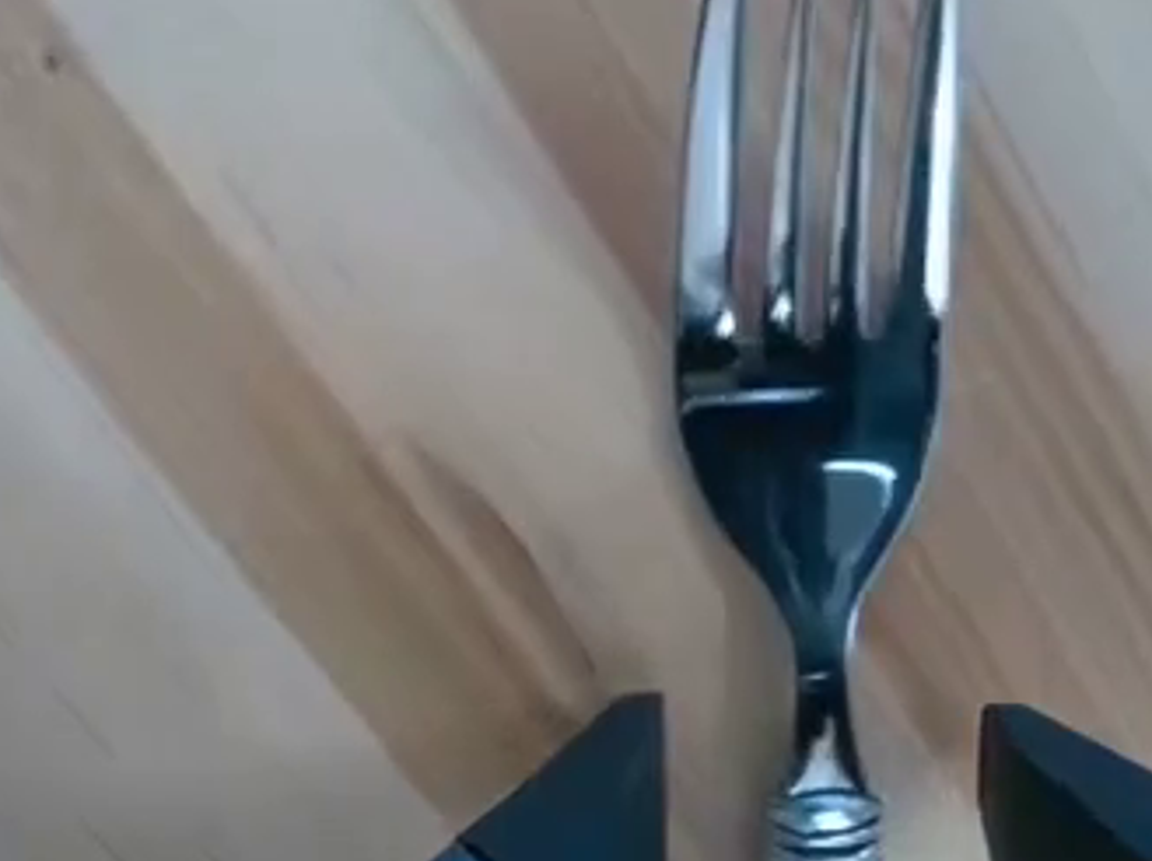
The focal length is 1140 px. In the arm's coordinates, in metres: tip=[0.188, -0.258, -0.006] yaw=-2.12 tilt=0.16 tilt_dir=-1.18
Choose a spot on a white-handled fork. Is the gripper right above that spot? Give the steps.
White-handled fork: pixel (810, 446)
Going straight down, the gripper lands at: (855, 741)
Error right in the image ≈ -0.005 m
Error up in the image ≈ 0.029 m
Image right, in the arm's axes = (cos(yaw), sin(yaw)) = (cos(-2.12), sin(-2.12)) = (-0.522, -0.853)
Image up, in the arm's axes = (-sin(yaw), cos(yaw)) = (0.853, -0.522)
Move = error right * image right + error up * image up = -0.005 * (-0.522, -0.853) + 0.029 * (0.853, -0.522) = (0.027, -0.011) m
Target = tip + move = (0.188, -0.258) + (0.027, -0.011) = (0.215, -0.269) m
Length of the move = sqrt(0.027^2 + (-0.011)^2) = 0.029 m
Lined up (within 0.02 m)? 0.029 >= 0.02, so no
